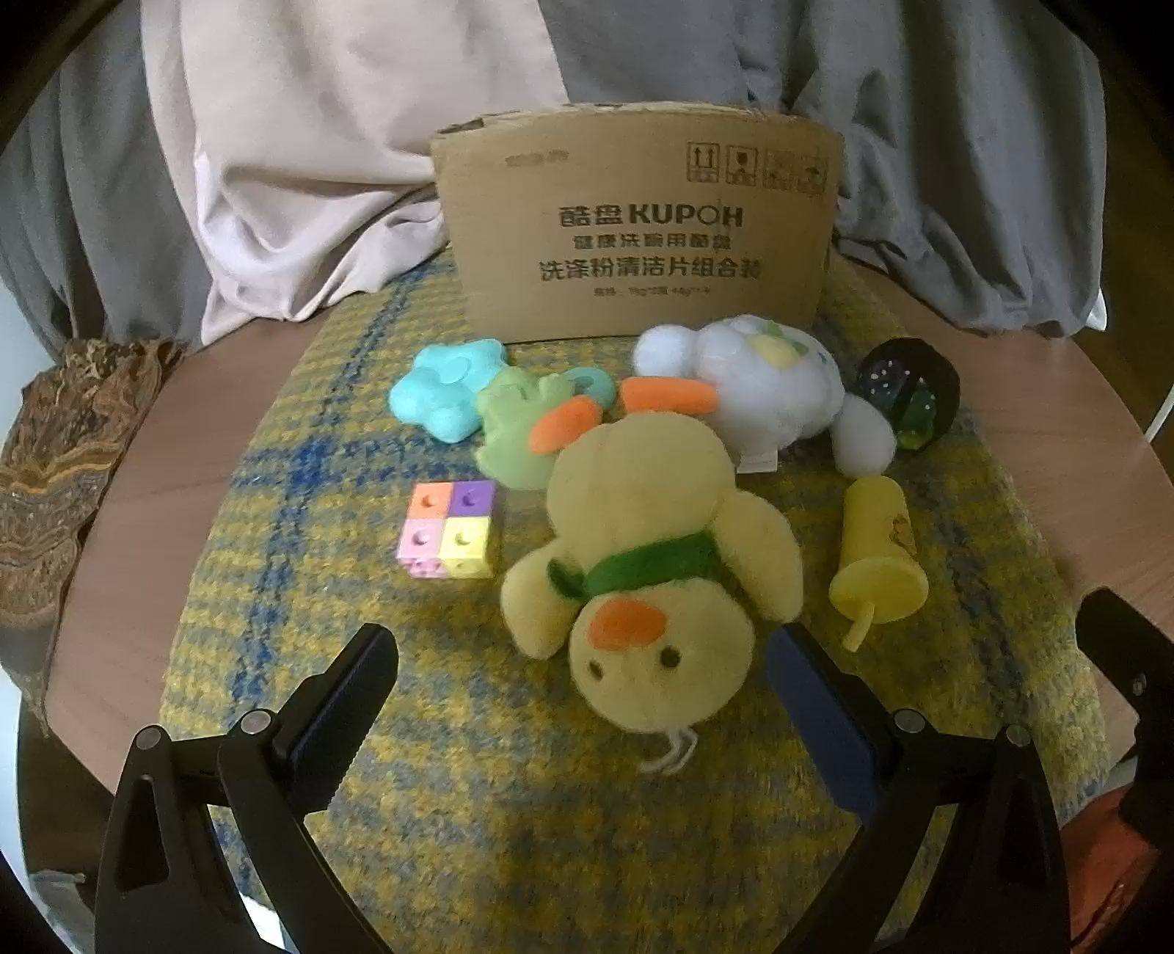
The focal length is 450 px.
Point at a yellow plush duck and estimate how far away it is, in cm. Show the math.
Position in the image: (646, 558)
Edges: (570, 661), (739, 490)
Size in the image = sqrt((739 - 570)**2 + (661 - 490)**2) = 240 px
Real size ~ 7.7 cm
Depth = focal length * real size / size in the image = 450 * 7.7 / 240 = 14.4 cm
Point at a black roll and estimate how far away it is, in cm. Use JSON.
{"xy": [910, 393], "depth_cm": 17.4}
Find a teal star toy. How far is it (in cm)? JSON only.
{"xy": [445, 393], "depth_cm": 23.5}
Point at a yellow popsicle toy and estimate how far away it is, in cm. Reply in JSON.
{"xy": [877, 551], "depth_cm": 13.9}
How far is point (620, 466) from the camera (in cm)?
14.2
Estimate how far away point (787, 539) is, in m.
0.14
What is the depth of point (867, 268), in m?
0.37
